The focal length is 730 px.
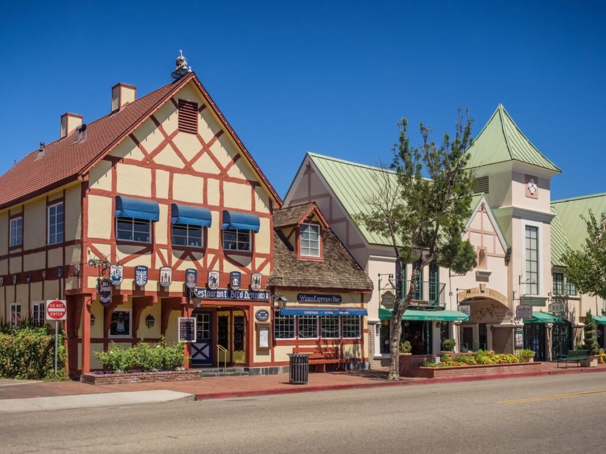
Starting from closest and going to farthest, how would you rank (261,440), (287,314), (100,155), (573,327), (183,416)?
(261,440) < (183,416) < (100,155) < (287,314) < (573,327)

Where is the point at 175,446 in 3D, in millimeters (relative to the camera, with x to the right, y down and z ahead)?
(-1891, 3250, 10859)

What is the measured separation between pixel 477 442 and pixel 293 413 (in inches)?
186

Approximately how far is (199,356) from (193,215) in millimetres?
6123

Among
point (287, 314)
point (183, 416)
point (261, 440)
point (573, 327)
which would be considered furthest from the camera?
point (573, 327)

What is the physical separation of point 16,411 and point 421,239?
51.2 feet

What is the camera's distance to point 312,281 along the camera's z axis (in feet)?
97.6

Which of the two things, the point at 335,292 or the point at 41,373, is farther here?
the point at 335,292

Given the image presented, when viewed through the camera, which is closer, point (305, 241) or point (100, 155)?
point (100, 155)

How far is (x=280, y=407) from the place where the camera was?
16484mm

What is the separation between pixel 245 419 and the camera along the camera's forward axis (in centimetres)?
1411

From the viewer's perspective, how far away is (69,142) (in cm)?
3039

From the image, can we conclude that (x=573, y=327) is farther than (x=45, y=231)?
Yes

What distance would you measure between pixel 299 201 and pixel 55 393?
63.2 feet

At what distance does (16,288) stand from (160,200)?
7.11 meters

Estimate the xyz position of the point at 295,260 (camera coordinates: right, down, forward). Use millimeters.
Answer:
(-332, 1391, 30469)

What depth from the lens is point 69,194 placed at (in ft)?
81.1

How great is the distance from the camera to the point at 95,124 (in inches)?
1175

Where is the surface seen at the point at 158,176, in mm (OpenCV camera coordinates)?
(-5050, -1773, 25672)

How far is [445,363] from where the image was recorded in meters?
27.7

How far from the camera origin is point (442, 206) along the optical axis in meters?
26.6

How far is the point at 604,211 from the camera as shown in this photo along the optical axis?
48.5 meters

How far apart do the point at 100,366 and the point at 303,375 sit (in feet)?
23.3
